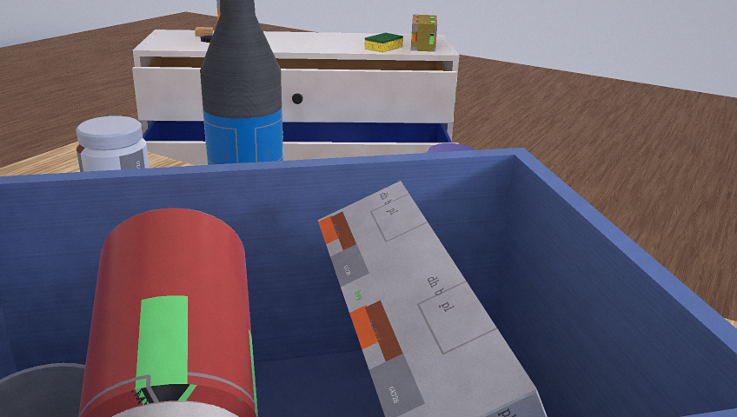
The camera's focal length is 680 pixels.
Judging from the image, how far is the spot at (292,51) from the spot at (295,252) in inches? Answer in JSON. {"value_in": 54.0}
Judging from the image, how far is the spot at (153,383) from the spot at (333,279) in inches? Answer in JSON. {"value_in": 9.4}
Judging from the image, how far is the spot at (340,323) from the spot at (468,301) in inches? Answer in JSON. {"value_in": 9.1}
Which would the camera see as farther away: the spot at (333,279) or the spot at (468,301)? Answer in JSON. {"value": "spot at (333,279)"}
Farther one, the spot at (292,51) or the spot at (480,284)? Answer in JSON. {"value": "spot at (292,51)"}
